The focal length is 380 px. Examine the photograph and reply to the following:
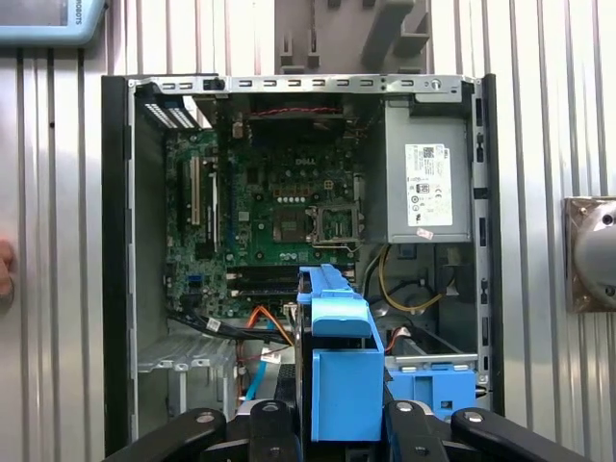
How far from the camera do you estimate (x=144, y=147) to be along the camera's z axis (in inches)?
16.50

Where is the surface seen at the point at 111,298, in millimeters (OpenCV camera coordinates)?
(-171, 56, 334)

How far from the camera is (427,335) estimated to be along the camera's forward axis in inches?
17.89

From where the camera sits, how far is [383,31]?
1.448 feet

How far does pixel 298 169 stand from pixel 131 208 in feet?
0.736

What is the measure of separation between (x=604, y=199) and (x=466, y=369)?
0.356 metres

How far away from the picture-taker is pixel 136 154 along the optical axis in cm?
38.8

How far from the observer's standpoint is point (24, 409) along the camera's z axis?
0.498 m

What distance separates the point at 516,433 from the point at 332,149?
0.436m

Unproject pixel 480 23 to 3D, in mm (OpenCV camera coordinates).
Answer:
(247, -298, 532)

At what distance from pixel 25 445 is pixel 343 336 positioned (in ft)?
1.956

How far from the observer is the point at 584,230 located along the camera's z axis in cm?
50.8

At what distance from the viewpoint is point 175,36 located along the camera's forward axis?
1.702 feet

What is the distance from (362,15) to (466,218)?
1.097 ft

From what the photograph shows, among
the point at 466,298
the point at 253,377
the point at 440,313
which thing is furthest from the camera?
the point at 440,313

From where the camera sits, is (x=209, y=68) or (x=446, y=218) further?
(x=209, y=68)

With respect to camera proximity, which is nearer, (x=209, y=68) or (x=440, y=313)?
(x=440, y=313)

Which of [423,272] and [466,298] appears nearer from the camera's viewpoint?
[466,298]

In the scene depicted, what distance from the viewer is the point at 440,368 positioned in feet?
1.149

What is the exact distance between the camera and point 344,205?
489 mm

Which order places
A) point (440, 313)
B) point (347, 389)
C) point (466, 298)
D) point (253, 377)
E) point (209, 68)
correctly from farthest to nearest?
point (209, 68)
point (440, 313)
point (253, 377)
point (466, 298)
point (347, 389)

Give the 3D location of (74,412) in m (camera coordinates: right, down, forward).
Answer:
(-0.306, 0.235, 0.500)

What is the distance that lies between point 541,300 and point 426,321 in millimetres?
171
